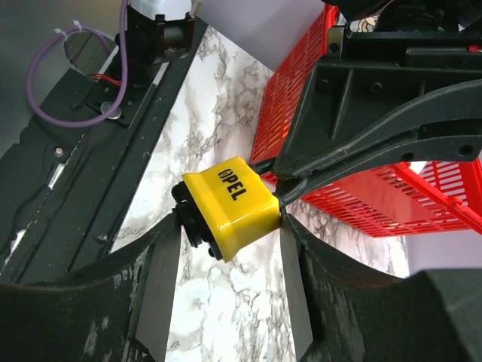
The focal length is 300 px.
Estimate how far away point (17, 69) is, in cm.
40.0
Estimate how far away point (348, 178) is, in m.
0.49
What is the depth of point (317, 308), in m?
0.08
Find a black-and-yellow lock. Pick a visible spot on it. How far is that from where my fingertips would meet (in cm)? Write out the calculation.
Where the fingertips would meet: pixel (230, 221), depth ≈ 14.9 cm
Black-and-yellow lock: pixel (227, 207), depth ≈ 13.4 cm
Ahead = object depth - fingertip depth = 13.4 - 14.9 = -1.5 cm
Right of the fingertips ≈ -0.1 cm
Down from the fingertips ≈ -0.8 cm
Total distance = sqrt(ahead^2 + right^2 + down^2) = sqrt((-1.5)^2 + (-0.1)^2 + (-0.8)^2) = 1.7 cm
